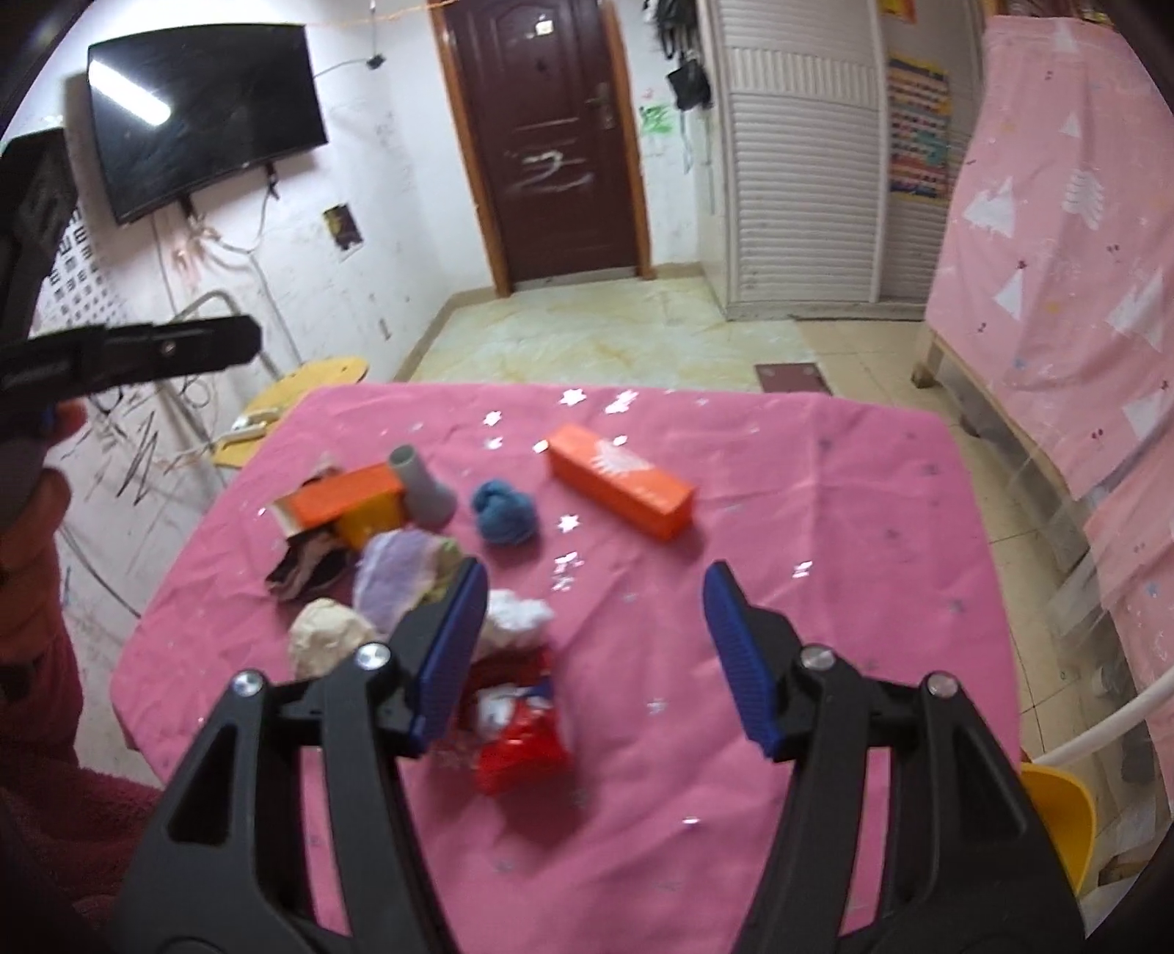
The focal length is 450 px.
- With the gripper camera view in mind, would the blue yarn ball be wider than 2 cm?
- yes
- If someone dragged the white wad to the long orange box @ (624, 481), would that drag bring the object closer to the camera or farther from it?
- farther
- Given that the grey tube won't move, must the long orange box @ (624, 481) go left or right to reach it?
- left
